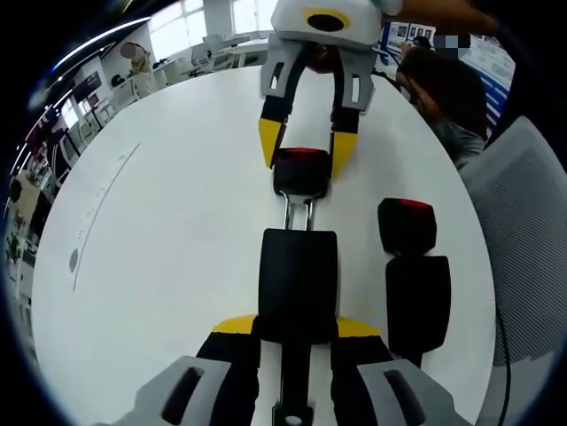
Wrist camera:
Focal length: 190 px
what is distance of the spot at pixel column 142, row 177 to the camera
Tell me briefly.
The depth is 19.8 cm.
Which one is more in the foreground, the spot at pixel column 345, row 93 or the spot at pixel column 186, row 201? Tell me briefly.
The spot at pixel column 345, row 93 is closest.
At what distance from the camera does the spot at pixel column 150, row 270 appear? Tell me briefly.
The camera is 14.0 cm from the spot at pixel column 150, row 270.
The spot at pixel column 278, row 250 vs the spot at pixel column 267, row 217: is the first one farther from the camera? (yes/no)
no
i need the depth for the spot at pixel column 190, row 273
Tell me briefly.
That's 14.1 cm.
